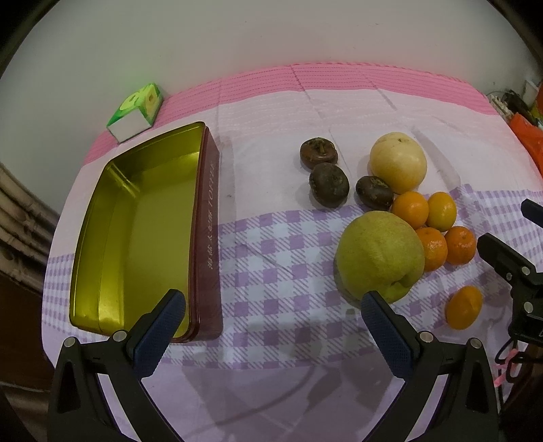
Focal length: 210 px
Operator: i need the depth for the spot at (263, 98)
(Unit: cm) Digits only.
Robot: 30
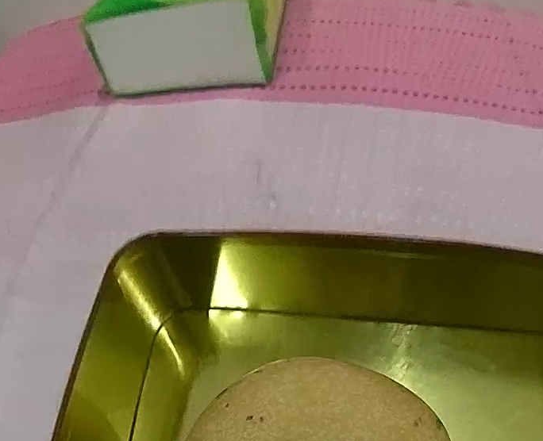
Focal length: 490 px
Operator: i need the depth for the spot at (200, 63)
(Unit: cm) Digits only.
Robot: 25
